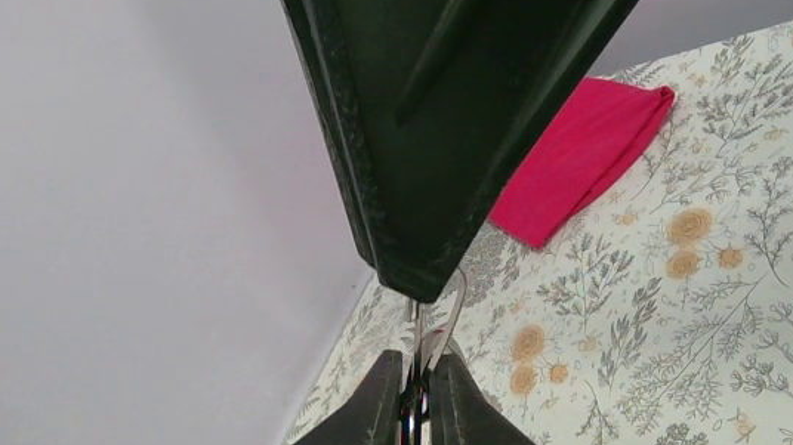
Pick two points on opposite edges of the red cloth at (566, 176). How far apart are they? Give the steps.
Physical size ≈ 21.5 cm
Opposite edges: (519, 240), (634, 87)
Size in pixels = √((634 - 519)² + (240 - 87)²) = 191 px
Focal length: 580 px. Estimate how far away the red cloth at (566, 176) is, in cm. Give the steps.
Depth = focal length × physical size / size in pixels = 580 × 21.5 / 191 = 65.3 cm
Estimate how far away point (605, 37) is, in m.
0.097
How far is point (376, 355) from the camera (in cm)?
73.4
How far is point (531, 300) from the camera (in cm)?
59.6
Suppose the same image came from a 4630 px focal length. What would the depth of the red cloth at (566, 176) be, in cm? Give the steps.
Depth = focal length × physical size / size in pixels = 4630 × 21.5 / 191 = 521.2 cm
